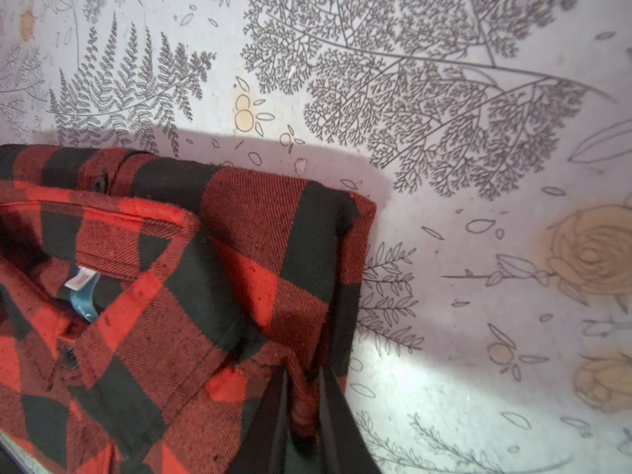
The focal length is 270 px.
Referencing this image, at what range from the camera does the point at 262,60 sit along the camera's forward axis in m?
0.119

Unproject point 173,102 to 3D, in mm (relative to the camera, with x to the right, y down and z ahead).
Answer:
(-79, -70, 142)

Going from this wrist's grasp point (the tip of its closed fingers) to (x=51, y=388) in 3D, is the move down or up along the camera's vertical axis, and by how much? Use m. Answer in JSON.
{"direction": "down", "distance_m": 0.032}

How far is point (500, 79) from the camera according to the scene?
0.090 metres

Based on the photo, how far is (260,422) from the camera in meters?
0.068

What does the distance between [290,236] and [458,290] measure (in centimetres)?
6.6

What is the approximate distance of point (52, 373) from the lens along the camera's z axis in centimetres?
13.8

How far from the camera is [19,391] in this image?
15.4cm

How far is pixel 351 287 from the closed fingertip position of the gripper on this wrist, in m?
0.038

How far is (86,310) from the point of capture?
12.1 cm

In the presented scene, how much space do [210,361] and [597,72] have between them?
14.8 centimetres

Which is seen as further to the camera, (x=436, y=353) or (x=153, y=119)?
(x=153, y=119)

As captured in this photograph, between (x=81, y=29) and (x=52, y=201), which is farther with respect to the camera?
(x=81, y=29)

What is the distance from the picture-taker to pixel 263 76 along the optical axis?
0.393 feet

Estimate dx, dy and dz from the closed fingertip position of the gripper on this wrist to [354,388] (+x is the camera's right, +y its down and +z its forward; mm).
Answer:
(24, 16, 29)

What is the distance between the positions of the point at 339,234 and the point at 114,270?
0.320 ft

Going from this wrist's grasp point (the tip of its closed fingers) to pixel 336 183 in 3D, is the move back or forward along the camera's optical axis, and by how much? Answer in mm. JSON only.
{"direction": "forward", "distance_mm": 19}

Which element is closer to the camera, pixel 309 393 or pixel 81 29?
pixel 309 393

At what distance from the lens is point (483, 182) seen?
0.095m

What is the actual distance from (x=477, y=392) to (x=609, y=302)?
50 mm

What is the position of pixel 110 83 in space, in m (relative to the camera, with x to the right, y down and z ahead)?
(-0.130, -0.090, 0.158)

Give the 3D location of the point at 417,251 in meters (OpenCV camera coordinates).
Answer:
(0.039, 0.005, 0.106)

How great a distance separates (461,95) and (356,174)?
4.3cm

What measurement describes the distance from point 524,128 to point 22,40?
0.327 m

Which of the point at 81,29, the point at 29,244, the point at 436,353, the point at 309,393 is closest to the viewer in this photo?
the point at 309,393

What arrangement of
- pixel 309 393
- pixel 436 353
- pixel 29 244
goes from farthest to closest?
pixel 29 244 → pixel 436 353 → pixel 309 393

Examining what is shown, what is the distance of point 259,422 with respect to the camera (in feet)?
0.225
